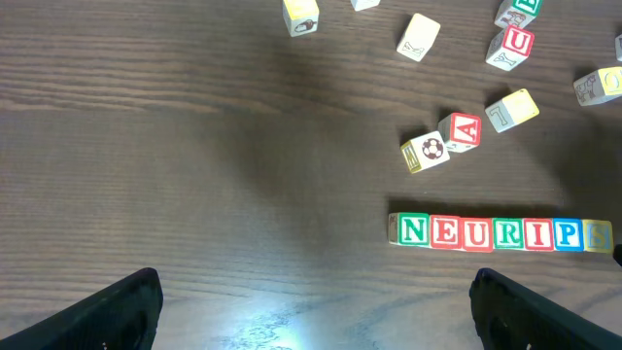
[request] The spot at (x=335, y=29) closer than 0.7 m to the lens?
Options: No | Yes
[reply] Yes
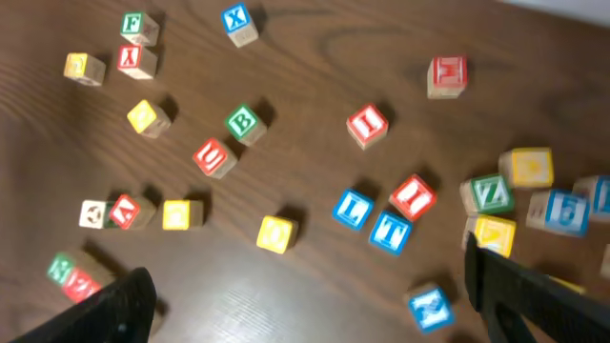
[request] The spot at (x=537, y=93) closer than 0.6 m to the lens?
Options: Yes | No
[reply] Yes
